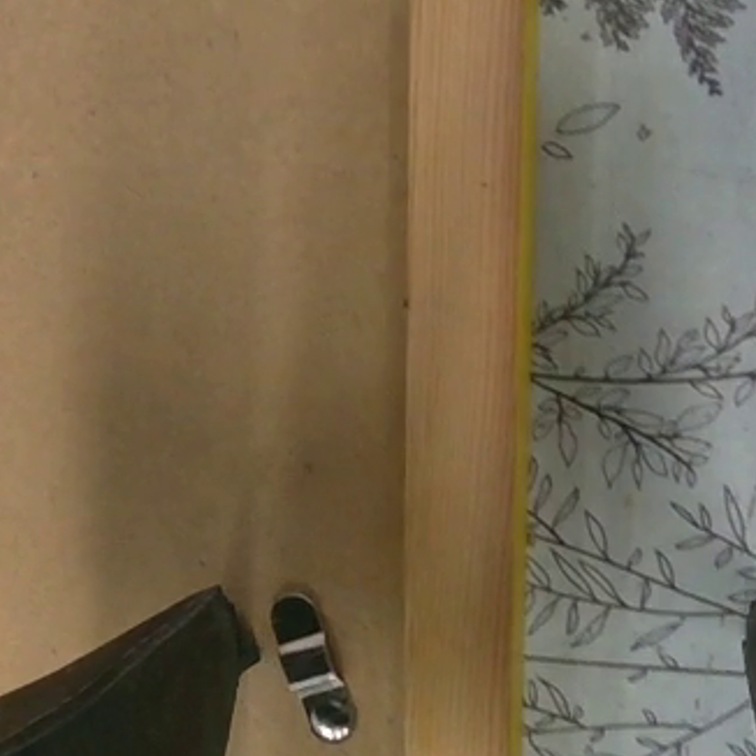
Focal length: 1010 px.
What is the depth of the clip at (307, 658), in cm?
16.3
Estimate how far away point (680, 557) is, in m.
0.153
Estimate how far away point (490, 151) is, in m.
0.143
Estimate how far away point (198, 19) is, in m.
0.151
